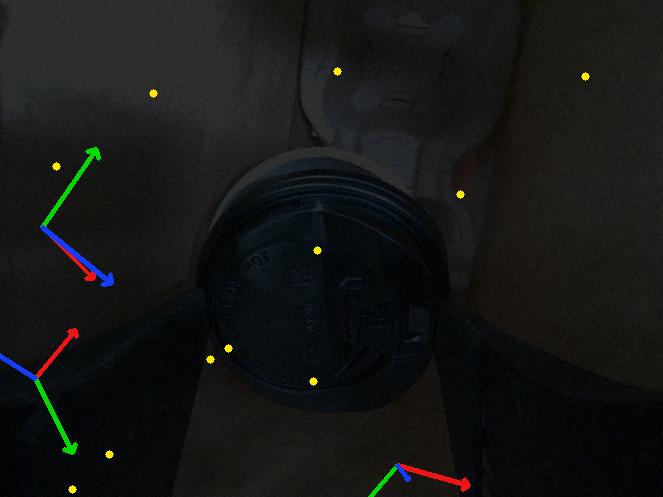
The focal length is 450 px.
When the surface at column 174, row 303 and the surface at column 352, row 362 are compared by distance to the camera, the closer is the surface at column 174, row 303.
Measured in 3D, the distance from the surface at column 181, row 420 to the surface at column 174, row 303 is 3.2 centimeters.
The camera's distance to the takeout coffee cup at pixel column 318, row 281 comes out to 13.7 centimeters.
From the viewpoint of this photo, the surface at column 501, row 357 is 8.6 centimeters away.
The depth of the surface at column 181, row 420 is 12.3 centimeters.
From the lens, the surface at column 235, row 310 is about 14.5 centimeters away.
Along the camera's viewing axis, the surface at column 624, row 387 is 7.0 centimeters out.
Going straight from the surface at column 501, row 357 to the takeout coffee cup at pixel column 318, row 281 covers 6.4 centimeters.
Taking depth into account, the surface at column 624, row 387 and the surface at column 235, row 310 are 10.8 centimeters apart.
